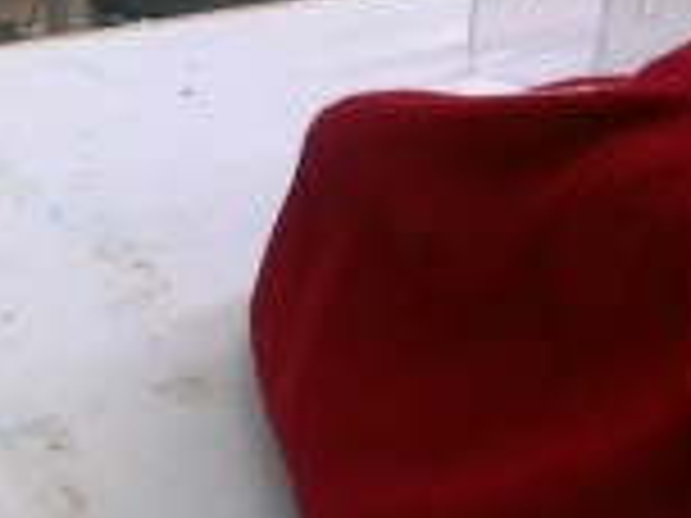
**Question:** Which has more distance from the camera: point (684, 156) or point (29, 206)?
**Answer:** Point (29, 206).

**Question:** How far does the camera sit from point (129, 102)?
**Answer:** 377 millimetres.

**Question:** Work out how far point (684, 156) is from point (129, 102).
**Answer:** 288 millimetres.

**Question:** closest to cam between point (675, 252) and point (488, 156)?
**Answer:** Point (675, 252).

**Question:** Along the viewing direction, how far away is point (638, 220)?
**Answer:** 125 millimetres.

